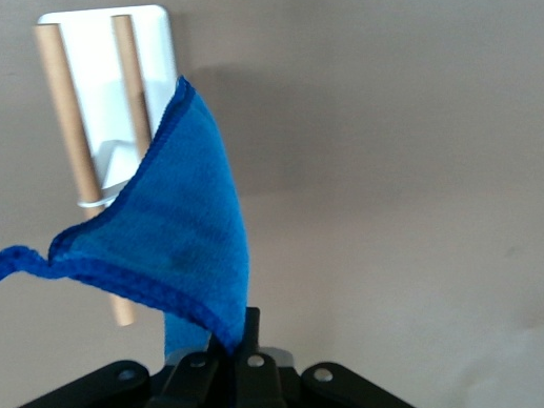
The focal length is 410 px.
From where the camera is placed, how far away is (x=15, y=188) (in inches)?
15.73

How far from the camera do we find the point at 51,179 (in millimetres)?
404

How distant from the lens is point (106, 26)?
349 mm

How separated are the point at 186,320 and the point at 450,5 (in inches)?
17.26

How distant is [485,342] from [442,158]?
37.2 cm

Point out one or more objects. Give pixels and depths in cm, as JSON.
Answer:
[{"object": "towel", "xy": [170, 241], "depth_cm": 13.2}]

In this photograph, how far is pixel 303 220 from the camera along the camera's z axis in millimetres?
498

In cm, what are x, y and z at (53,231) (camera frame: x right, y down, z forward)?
(-23.4, 3.0, 42.9)

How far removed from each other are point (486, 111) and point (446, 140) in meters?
0.06

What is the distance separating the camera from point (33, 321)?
0.47 meters

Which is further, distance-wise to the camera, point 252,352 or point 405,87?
point 405,87

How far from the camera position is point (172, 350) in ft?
0.47

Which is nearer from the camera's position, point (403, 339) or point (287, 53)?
point (287, 53)

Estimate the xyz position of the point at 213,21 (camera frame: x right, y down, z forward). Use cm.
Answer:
(-5.5, -17.1, 37.6)

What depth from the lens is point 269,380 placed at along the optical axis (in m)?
0.11

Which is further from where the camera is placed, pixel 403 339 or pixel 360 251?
pixel 403 339

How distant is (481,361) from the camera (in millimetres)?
712

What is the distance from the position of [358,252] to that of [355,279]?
42mm
